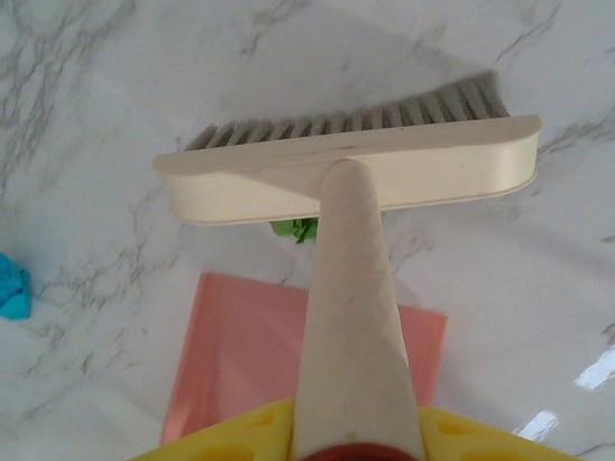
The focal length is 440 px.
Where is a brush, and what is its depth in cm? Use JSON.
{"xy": [349, 168], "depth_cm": 15.5}
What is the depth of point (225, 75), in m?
0.263
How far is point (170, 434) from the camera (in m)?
0.276
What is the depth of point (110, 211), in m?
0.280
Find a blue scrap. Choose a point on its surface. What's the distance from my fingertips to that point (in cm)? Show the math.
Where the fingertips would meet: at (361, 426), depth ≈ 9.3 cm
Blue scrap: at (12, 289), depth ≈ 28.0 cm
Forward = object depth − fingertip depth = 28.0 − 9.3 = 18.7 cm
Right of the fingertips ≈ -22.2 cm
Down from the fingertips ≈ -1.4 cm
Straight-line distance = √(forward² + right² + down²) = √(18.7² + (-22.2)² + (-1.4)²) = 29.1 cm
